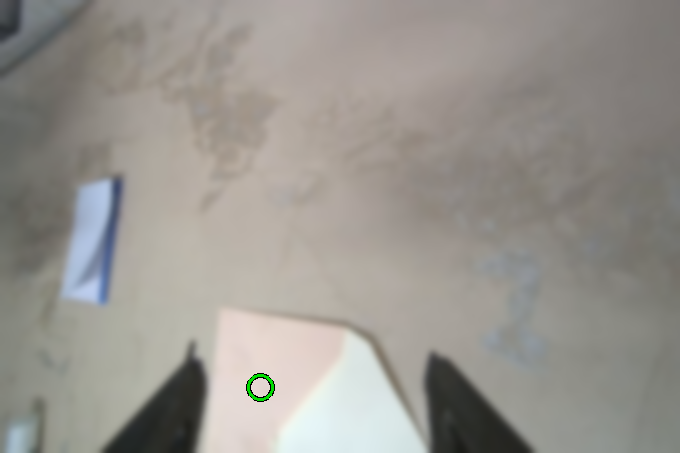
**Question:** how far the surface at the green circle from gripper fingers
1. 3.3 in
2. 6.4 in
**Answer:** 2. 6.4 in

